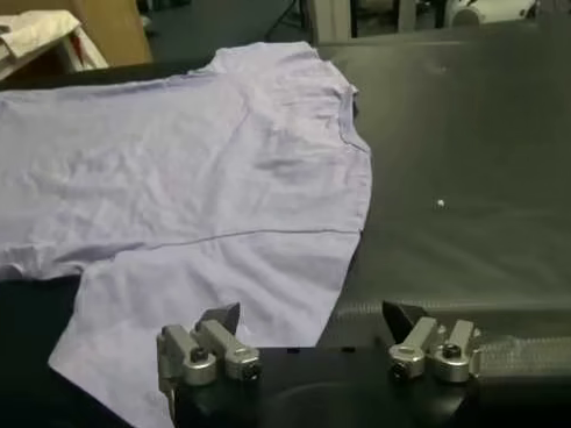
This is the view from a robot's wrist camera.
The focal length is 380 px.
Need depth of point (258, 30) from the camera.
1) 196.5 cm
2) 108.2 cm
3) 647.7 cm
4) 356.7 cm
4

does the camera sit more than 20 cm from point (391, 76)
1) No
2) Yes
2

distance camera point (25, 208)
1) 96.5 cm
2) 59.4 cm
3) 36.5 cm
3

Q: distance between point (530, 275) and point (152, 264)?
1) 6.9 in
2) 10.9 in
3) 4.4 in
2

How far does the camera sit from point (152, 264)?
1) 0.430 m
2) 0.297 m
2

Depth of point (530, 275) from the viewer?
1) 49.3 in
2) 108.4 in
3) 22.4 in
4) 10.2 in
4

